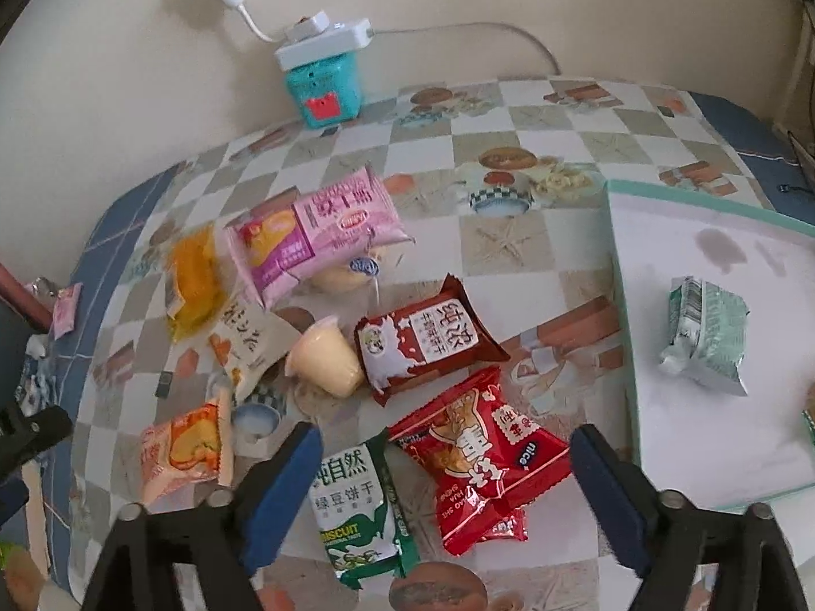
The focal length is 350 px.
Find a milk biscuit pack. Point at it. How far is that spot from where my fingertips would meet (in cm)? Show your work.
Where the fingertips would meet: at (445, 425), depth ≈ 12.9 cm
Milk biscuit pack: at (424, 342), depth ≈ 19.5 cm
Ahead = object depth − fingertip depth = 19.5 − 12.9 = 6.6 cm
Right of the fingertips ≈ -1.1 cm
Down from the fingertips ≈ -2.8 cm
Total distance = √(ahead² + right² + down²) = √(6.6² + (-1.1)² + (-2.8)²) = 7.3 cm
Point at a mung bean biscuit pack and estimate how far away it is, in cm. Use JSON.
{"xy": [359, 508], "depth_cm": 15.5}
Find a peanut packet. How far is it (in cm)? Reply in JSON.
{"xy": [482, 474], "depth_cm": 14.2}
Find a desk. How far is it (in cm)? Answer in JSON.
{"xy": [510, 245], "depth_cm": 24.9}
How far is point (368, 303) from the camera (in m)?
0.242
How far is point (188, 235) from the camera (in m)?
0.327
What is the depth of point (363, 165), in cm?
32.2
